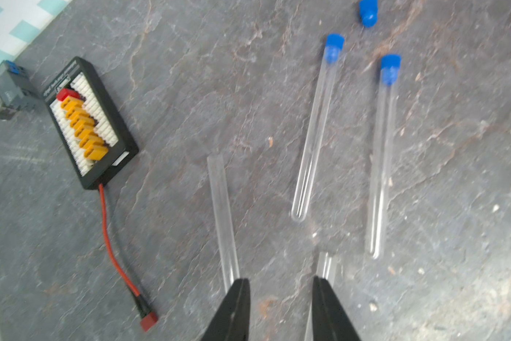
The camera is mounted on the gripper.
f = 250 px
Query: how much do we translate the arm in the plane normal to the approach direction to target the blue stopper at pixel (x=368, y=3)
(Unit: millimetres)
Result: Right by 80 millimetres and up by 102 millimetres
Query: In this picture, how far from the camera is the blue stopper at pixel (x=368, y=3) (millimetres)?
Result: 220 millimetres
